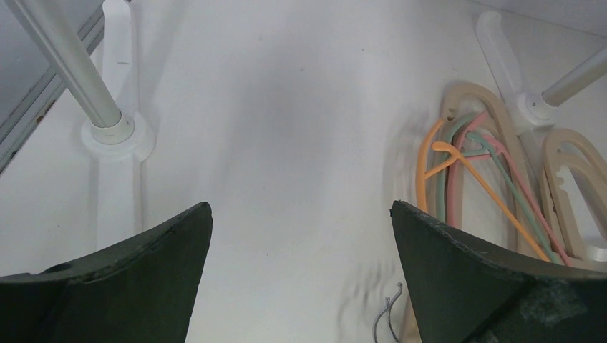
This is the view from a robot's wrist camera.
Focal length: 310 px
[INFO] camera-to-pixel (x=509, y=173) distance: 370 mm.
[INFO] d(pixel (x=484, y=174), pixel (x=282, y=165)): 241 mm.
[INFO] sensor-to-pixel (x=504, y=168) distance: 371 mm.
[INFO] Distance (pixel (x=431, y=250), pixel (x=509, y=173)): 337 mm.
